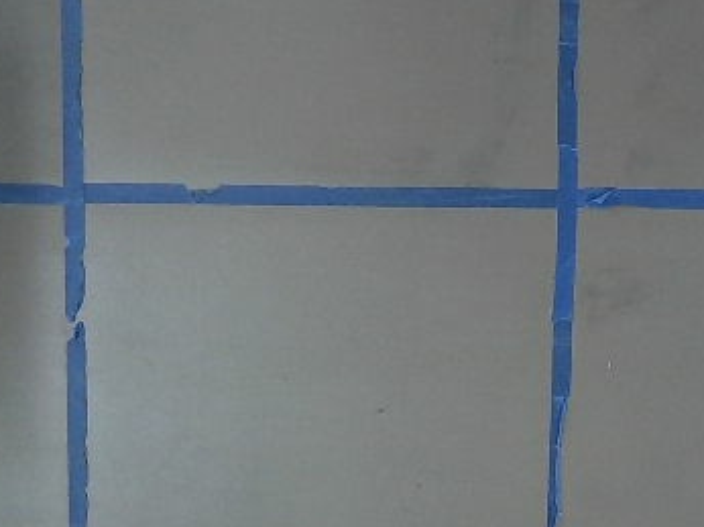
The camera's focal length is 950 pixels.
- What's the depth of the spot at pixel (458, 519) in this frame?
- 48.3 centimetres from the camera.
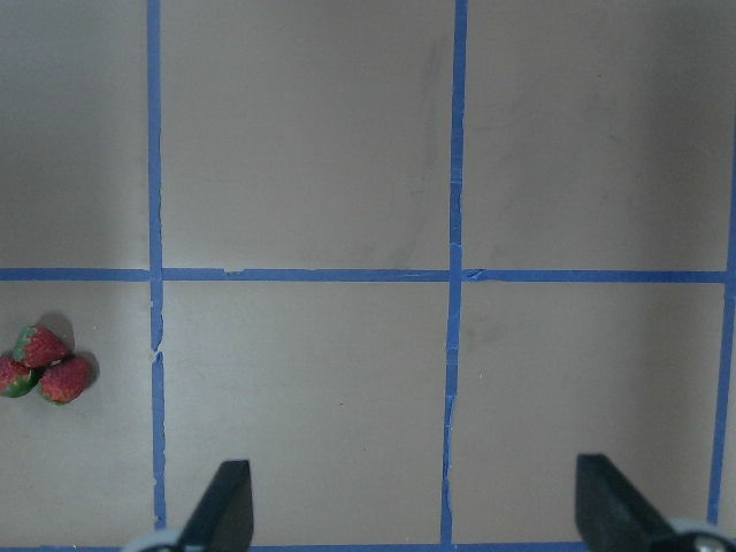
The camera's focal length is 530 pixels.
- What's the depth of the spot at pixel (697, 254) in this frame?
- 44.8 centimetres from the camera.
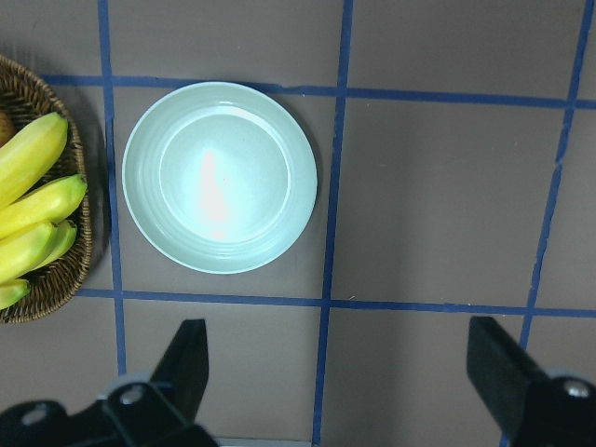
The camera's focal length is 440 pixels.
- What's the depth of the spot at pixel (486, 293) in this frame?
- 50.2 centimetres from the camera.
